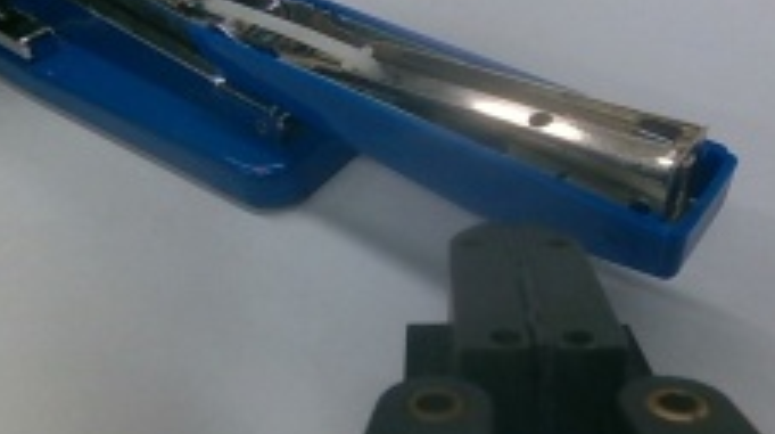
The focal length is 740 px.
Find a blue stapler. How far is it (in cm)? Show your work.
Position in the image: (261, 83)
Edges: (282, 203), (354, 11)
Span in pixels = sqrt((354 - 282)^2 + (203 - 11)^2) = 205 px
Real span ≈ 4.4 cm
Distance from the camera = focal length * real span / span in pixels = 740 * 4.4 / 205 = 15.9 cm
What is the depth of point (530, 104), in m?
0.130
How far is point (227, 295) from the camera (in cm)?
15.1
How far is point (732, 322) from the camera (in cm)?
14.2
